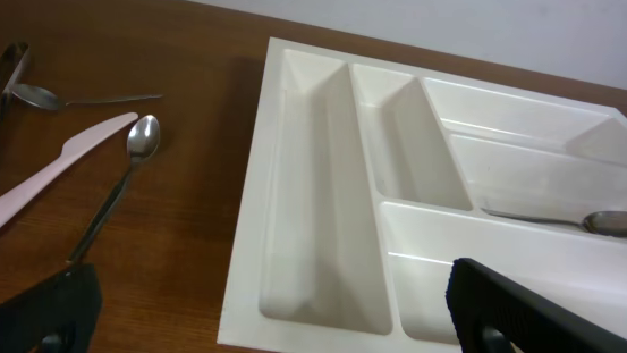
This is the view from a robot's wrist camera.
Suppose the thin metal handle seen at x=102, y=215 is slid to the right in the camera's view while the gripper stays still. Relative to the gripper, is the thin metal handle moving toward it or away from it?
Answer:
toward it
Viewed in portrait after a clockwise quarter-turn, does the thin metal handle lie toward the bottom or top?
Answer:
top
